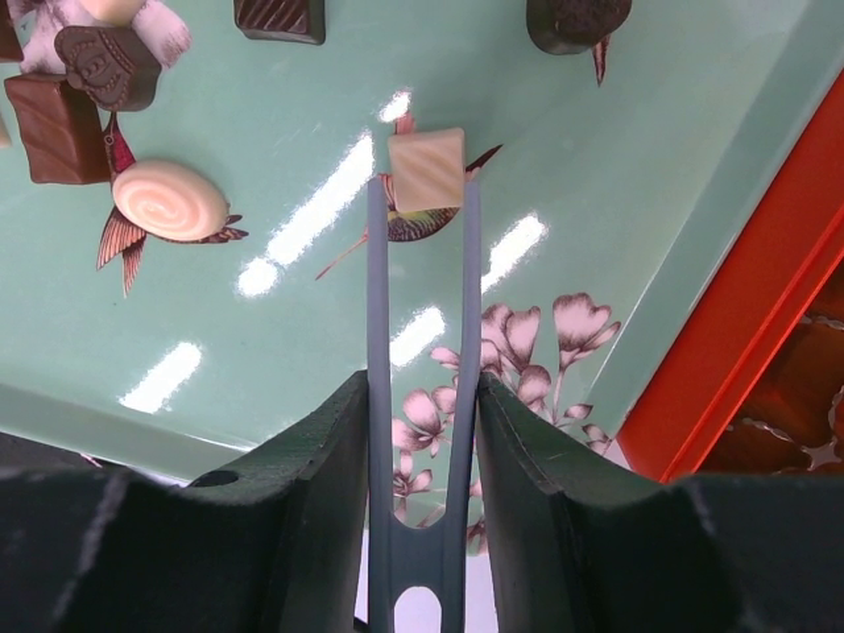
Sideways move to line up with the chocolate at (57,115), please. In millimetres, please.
119mm to the left
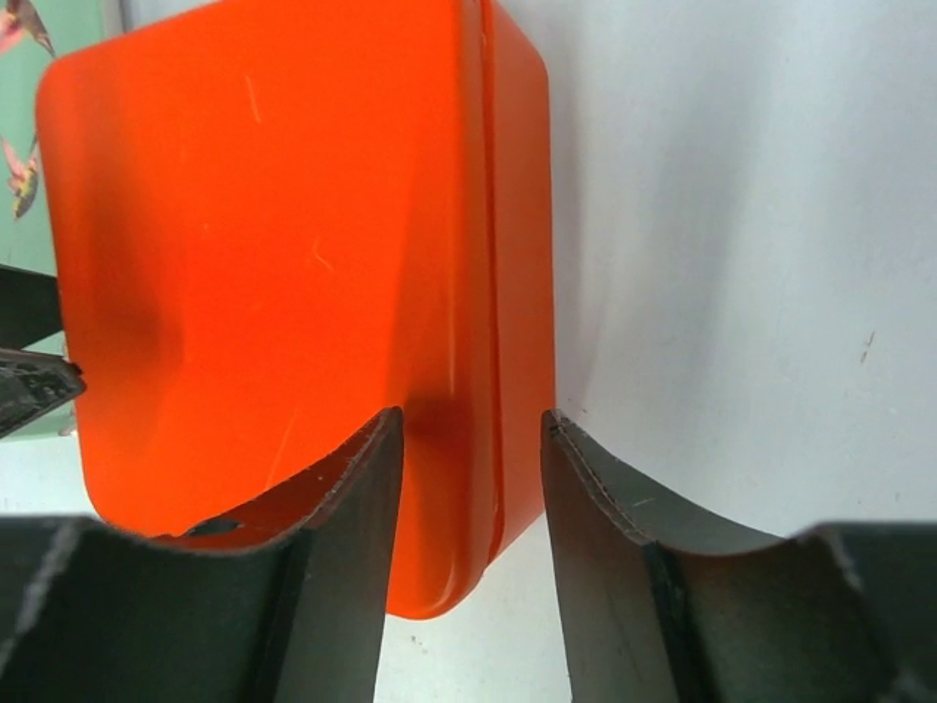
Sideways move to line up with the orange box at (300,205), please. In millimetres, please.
49mm to the left
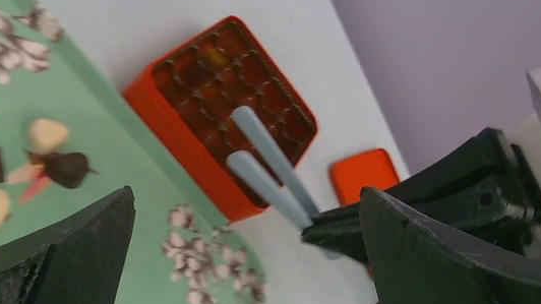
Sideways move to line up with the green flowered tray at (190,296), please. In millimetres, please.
53mm to the left
